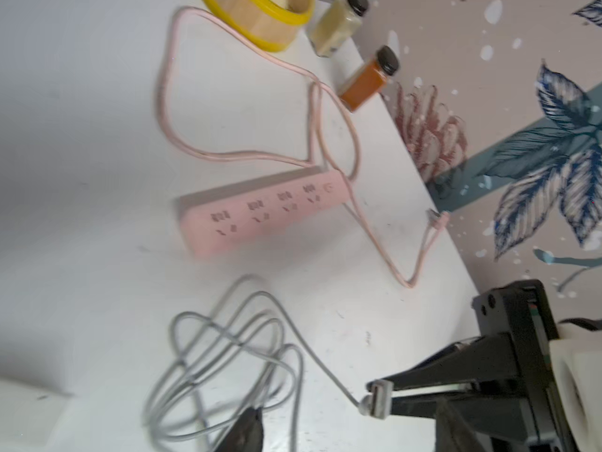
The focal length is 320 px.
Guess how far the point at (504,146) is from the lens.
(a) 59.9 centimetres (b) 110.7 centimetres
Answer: a
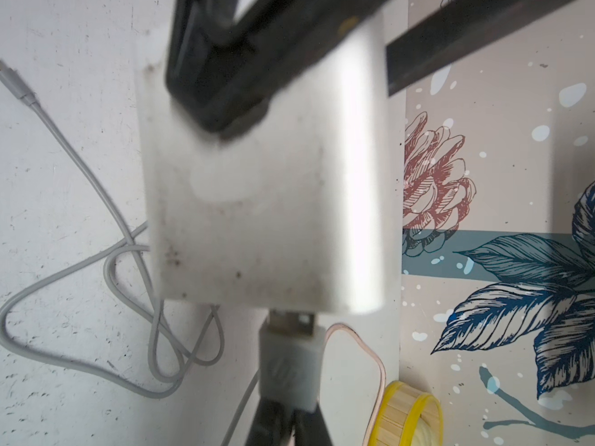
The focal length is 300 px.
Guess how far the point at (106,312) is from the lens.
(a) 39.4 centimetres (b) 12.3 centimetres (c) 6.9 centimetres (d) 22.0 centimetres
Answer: d
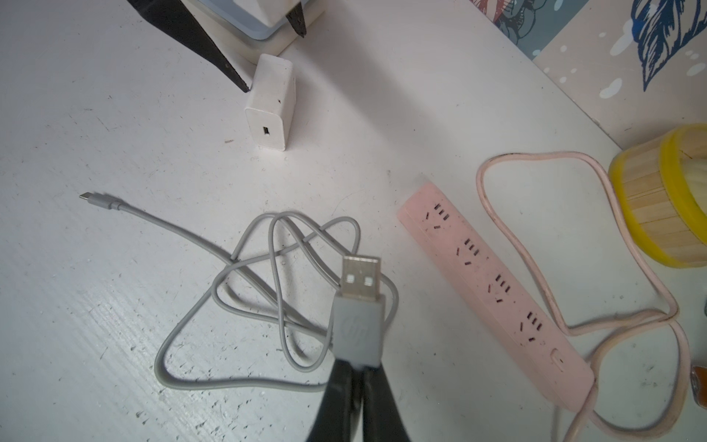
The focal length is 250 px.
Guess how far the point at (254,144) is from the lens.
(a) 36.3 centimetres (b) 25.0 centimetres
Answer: b
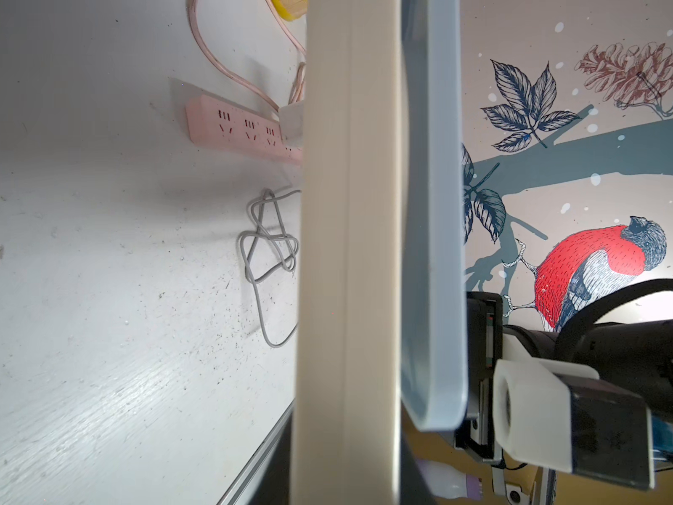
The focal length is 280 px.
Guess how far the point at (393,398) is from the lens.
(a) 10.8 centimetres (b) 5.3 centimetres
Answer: b
